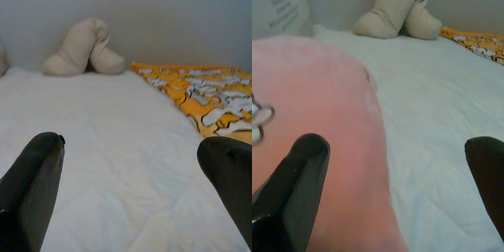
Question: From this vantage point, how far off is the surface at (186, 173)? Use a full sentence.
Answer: The surface at (186, 173) lies at roughly 43.2 cm from the camera.

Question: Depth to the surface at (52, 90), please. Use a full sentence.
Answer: The photo places the surface at (52, 90) at a depth of 88.7 cm.

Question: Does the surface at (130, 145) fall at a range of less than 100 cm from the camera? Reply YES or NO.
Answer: YES

